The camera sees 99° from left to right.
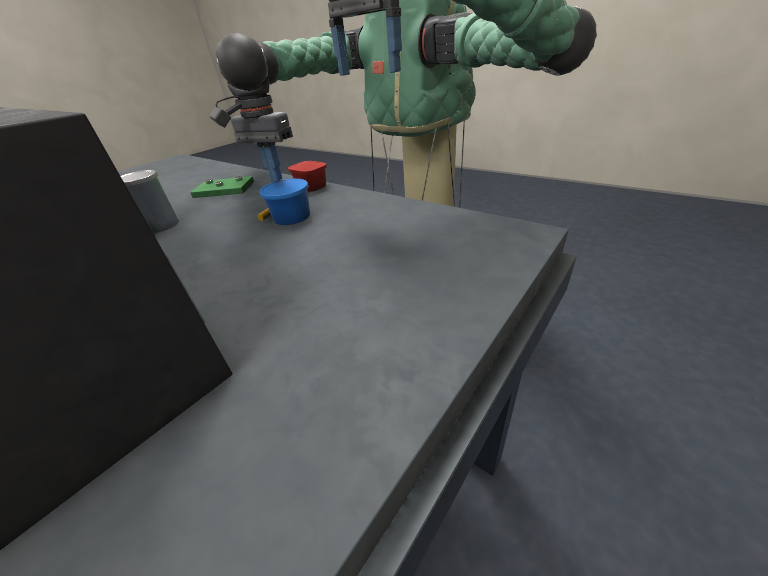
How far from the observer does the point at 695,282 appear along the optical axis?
1721mm

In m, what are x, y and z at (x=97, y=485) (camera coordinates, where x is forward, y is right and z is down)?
(0.298, -0.262, 0.181)

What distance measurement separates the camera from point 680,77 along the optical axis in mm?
2277

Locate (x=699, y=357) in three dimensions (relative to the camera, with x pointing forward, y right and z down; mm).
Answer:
(1347, 1303, 287)

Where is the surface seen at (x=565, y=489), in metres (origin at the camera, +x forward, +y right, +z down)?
(1.008, 0.561, 0.623)

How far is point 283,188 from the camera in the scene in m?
0.71

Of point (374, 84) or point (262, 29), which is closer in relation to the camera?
point (374, 84)

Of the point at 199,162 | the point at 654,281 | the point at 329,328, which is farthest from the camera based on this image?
the point at 654,281

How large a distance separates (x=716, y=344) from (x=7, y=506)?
2058 mm

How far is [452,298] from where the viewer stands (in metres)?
0.47

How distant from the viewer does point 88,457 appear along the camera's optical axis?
292mm

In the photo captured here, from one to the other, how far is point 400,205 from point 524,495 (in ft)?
3.13

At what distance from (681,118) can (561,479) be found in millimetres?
2790

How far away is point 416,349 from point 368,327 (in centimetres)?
7.5

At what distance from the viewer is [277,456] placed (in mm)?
305

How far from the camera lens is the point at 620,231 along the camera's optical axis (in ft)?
7.23

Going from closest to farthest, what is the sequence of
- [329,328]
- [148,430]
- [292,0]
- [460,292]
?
[148,430], [329,328], [460,292], [292,0]

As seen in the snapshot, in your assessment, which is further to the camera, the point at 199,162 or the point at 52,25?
the point at 52,25

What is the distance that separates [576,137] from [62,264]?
346.3 cm

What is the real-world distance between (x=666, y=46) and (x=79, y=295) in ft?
11.12

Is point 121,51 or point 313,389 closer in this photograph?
point 313,389

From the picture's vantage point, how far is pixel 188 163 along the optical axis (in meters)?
1.28

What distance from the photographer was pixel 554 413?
120.9 cm
